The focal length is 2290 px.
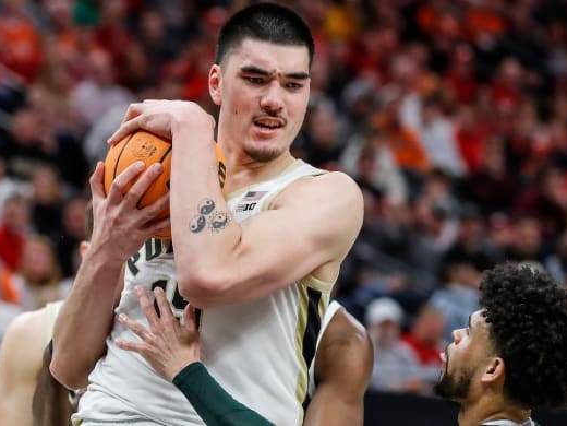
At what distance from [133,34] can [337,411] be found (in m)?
14.5

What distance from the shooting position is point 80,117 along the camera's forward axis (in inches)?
766

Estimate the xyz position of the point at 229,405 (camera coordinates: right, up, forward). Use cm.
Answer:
(-15, -53, 635)

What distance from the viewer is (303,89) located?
706 centimetres

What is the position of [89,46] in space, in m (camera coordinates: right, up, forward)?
(-1.74, 1.50, 20.59)

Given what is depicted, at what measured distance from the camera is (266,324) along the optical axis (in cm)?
666

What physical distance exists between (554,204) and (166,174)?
15176 millimetres

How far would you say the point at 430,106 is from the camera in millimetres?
22733

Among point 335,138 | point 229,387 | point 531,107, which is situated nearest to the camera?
point 229,387

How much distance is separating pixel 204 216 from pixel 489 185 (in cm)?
1556

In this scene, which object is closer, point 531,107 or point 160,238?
point 160,238

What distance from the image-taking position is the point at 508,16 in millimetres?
27122

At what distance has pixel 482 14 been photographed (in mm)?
26731

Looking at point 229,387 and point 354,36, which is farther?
point 354,36

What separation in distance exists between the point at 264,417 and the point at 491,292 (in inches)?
33.5

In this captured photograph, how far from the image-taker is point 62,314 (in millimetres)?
6946

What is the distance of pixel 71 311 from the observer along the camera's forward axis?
6854 millimetres

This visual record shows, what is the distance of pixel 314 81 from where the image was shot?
844 inches

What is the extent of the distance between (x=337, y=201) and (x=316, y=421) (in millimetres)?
1215

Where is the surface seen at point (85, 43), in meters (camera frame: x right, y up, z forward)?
(-1.77, 1.52, 20.50)

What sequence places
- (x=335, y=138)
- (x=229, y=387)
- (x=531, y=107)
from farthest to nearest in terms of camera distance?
(x=531, y=107) → (x=335, y=138) → (x=229, y=387)

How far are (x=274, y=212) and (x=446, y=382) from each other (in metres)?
0.86

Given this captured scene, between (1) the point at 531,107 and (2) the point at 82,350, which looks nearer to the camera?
(2) the point at 82,350
